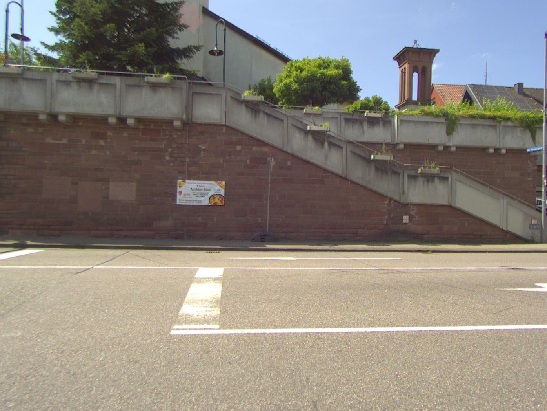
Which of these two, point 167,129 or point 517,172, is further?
point 517,172

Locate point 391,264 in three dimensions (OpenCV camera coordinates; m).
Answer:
(2.69, 1.29, 8.79)

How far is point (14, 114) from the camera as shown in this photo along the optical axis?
1331cm

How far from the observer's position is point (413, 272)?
7709 mm

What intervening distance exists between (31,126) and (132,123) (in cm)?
345

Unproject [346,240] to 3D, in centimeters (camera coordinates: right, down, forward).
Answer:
(272, 122, 1425)

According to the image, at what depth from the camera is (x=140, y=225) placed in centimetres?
1384

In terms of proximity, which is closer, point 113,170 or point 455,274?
point 455,274

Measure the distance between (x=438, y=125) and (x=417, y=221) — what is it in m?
5.15

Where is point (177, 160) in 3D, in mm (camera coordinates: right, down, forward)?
(-3453, -1544, 13910)

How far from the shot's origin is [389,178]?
14697mm

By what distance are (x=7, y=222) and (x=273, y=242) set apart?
9092 mm

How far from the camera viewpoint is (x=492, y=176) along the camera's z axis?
18313 mm

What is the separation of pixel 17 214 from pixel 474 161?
19.1m

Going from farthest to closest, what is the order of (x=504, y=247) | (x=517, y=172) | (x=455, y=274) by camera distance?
(x=517, y=172) > (x=504, y=247) > (x=455, y=274)

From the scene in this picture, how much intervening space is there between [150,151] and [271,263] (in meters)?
7.45

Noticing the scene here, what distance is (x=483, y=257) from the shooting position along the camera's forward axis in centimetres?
1067

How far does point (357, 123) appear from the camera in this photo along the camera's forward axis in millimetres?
17329

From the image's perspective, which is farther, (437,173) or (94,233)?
(437,173)

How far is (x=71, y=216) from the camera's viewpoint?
13.6m

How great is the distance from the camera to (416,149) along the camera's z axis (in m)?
17.8

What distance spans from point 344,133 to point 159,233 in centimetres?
903

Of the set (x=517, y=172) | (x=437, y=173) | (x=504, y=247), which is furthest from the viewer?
(x=517, y=172)
